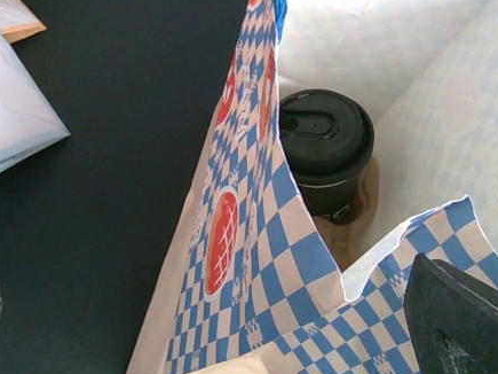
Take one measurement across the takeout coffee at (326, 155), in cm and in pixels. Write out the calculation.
Physical size ~ 11.1 cm
Edge pixels: (326, 90), (326, 217)
Size in the image = 217 - 90 = 127 px
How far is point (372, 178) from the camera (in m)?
0.404
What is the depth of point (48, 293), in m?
0.349
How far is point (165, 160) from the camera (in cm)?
44.1
